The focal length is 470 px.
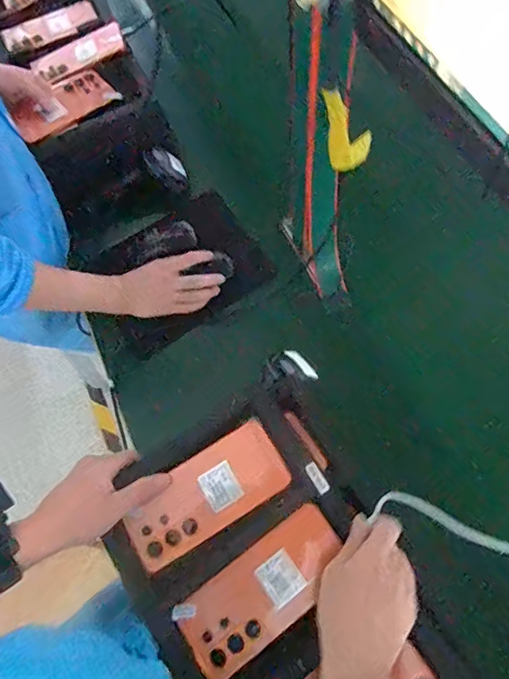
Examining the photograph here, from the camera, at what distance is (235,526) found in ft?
1.64

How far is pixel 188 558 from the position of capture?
494mm

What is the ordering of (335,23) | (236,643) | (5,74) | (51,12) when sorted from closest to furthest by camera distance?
(335,23), (236,643), (5,74), (51,12)

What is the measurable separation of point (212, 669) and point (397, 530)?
213mm

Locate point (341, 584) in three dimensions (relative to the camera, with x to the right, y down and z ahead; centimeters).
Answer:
(7.5, 21.0, 42.2)

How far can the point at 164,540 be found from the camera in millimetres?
496

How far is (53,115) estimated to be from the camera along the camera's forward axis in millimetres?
734

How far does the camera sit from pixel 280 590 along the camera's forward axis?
478mm

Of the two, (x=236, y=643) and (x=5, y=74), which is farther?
(x=5, y=74)

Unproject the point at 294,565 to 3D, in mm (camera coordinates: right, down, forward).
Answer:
(40, 222, 483)

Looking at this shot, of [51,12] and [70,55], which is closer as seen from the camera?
[70,55]

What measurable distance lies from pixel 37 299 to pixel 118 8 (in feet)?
2.72

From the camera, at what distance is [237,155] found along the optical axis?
769 mm

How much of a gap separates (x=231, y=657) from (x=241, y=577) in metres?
0.07

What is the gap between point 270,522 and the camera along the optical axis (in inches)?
19.60

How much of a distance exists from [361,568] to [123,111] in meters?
0.72

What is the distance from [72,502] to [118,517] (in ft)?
0.15

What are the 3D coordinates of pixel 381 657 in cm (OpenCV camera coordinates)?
(10.2, 25.3, 39.3)

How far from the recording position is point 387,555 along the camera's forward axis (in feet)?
1.40

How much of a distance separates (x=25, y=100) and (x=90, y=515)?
63.0 centimetres

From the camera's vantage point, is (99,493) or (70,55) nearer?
(99,493)

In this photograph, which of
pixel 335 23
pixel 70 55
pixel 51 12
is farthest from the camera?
pixel 51 12

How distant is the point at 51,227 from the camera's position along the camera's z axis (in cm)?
70.8
